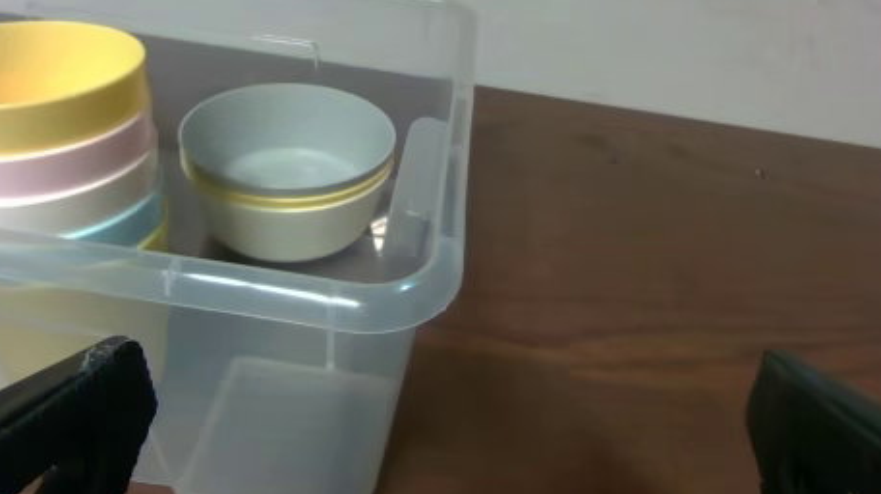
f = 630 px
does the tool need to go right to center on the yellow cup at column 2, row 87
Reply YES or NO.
NO
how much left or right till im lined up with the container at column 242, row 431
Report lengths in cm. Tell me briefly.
6.7 cm to the left or so.
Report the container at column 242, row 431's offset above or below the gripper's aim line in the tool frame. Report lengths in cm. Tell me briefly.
About 9.5 cm down.
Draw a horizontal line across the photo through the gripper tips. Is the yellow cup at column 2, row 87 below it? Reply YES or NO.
NO.
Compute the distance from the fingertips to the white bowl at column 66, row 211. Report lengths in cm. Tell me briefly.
15.9 cm from the fingertips.
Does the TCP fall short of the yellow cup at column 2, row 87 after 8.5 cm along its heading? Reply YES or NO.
YES
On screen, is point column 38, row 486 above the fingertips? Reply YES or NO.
NO.
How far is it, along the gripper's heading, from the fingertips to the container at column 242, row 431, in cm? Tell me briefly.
About 8.1 cm, forward only.
